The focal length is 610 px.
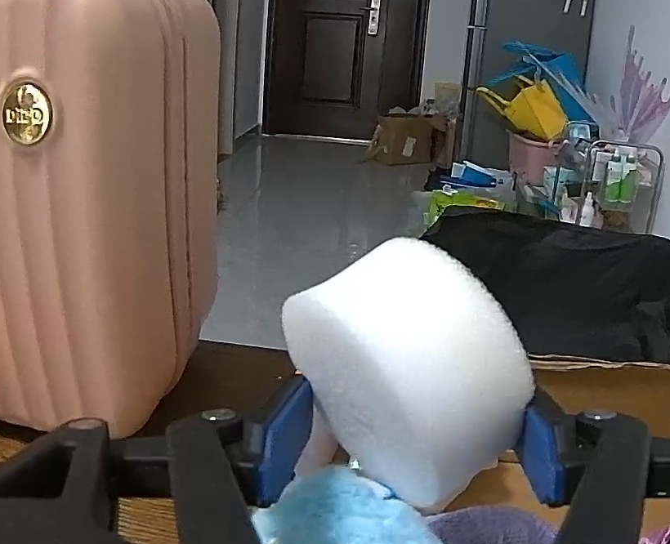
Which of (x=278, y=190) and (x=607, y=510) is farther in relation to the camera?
(x=278, y=190)

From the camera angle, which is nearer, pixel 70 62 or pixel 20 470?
pixel 20 470

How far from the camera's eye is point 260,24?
414.7 centimetres

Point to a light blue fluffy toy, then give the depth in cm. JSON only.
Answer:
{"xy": [348, 520], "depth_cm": 12.9}

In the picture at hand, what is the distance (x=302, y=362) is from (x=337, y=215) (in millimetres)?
2875

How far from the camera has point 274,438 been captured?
0.362 ft

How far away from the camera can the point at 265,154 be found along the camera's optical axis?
13.146 feet

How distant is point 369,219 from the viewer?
2988mm

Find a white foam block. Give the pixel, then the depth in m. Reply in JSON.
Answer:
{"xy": [405, 369], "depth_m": 0.117}

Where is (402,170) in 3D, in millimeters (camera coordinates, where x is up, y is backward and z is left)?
(644, -3826, -423)

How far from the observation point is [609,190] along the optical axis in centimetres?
161.6

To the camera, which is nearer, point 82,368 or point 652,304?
point 82,368

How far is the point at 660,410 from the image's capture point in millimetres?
276

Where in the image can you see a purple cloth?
(495,528)

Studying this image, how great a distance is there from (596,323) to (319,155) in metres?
3.300

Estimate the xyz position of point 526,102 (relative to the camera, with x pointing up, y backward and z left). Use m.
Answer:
(0.678, -2.293, -0.758)

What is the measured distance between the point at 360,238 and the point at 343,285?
8.662 feet

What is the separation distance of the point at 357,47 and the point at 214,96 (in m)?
4.256

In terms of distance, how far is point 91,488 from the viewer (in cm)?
8.1

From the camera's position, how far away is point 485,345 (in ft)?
0.398
